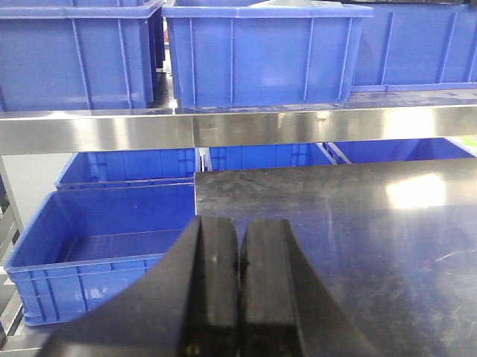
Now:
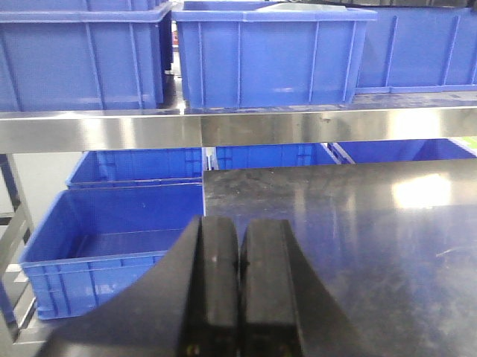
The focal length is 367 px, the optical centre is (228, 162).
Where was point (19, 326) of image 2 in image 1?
[6, 333]
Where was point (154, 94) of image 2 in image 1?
[144, 93]
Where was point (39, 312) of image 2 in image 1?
[26, 318]
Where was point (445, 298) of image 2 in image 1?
[446, 306]
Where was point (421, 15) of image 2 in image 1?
[417, 12]
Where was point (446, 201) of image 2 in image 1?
[444, 203]
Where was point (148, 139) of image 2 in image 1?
[139, 139]
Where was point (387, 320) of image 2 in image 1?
[387, 331]
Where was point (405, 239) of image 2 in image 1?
[404, 243]
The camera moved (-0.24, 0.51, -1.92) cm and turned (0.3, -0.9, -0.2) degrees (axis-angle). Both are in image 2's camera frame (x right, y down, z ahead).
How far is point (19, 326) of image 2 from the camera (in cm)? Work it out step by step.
In image 1: (6, 333)
Lens distortion: small
Corrected for the turn = (6, 333) rotated by (-0.3, 0.9, 0.2) degrees = (13, 333)
Parallax in y = 333 - 326 = 7 px, too small to triangulate
Estimated depth ≈ 83.5 cm
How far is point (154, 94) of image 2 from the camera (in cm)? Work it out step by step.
In image 1: (144, 93)
Lens distortion: small
Corrected for the turn = (144, 93) rotated by (-0.3, 0.9, 0.2) degrees = (150, 95)
Parallax in x = 150 - 154 = -4 px, too small to triangulate
Estimated depth ≈ 63.7 cm
